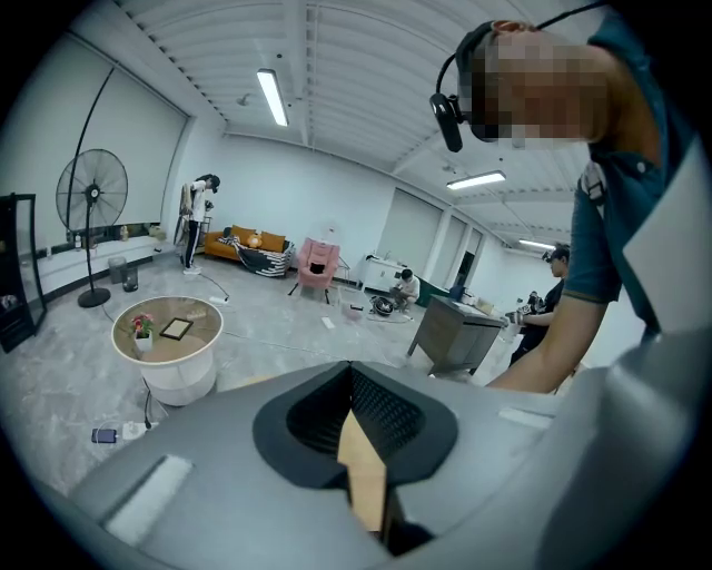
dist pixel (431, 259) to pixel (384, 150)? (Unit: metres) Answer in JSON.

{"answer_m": 2.93}

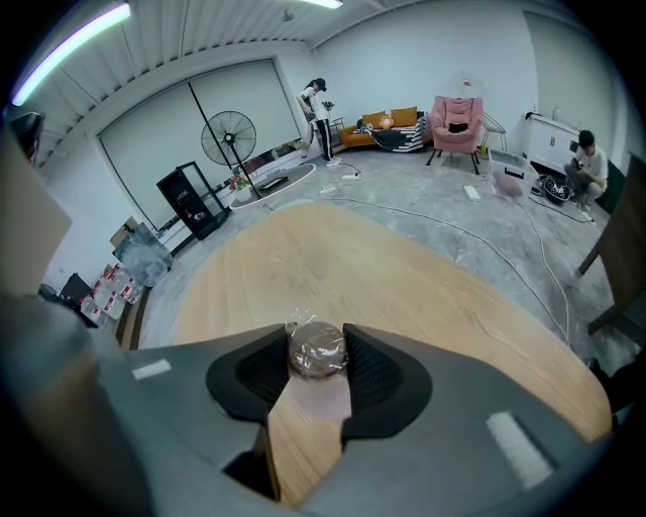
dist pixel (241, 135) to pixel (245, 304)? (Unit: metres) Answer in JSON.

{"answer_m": 2.65}

